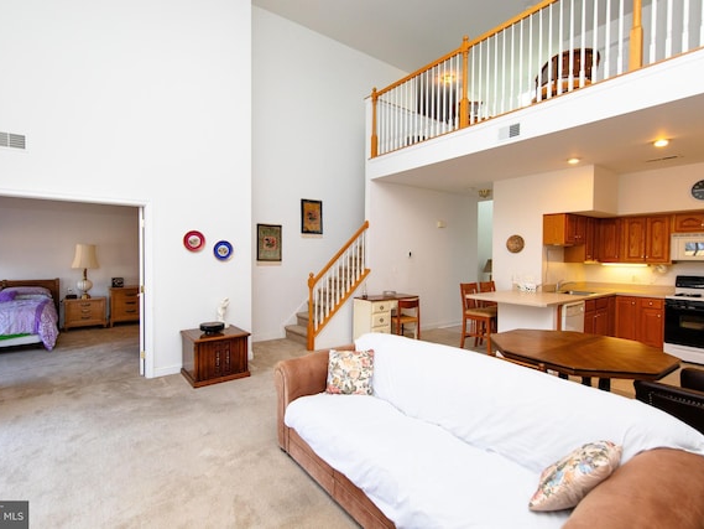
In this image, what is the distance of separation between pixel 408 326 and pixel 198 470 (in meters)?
4.50

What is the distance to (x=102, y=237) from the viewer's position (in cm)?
717

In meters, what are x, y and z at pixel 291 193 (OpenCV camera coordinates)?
(-1.07, -1.23, 6.22)

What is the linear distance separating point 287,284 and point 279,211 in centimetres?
127

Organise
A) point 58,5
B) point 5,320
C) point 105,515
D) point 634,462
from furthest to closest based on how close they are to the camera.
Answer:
point 5,320 > point 58,5 > point 105,515 > point 634,462

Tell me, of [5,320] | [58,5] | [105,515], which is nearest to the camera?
[105,515]

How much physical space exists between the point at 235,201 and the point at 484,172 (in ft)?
11.9

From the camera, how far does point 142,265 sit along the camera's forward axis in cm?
416

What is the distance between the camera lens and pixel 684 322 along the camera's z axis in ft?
15.9

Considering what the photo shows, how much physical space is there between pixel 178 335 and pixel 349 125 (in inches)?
193

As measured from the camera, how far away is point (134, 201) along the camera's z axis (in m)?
4.00

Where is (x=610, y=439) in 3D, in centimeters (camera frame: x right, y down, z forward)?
(109, 74, 155)

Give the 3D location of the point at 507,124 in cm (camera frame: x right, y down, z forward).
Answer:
(170, -154, 400)

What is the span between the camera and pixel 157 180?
4148mm

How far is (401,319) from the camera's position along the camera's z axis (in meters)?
5.62

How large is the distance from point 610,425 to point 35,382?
525 cm

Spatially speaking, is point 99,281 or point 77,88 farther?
point 99,281

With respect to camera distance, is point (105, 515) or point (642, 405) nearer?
point (642, 405)

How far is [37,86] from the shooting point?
349cm

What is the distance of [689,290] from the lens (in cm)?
516

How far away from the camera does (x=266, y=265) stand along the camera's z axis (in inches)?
234

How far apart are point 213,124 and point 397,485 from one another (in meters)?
4.48

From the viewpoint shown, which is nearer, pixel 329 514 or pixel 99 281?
pixel 329 514
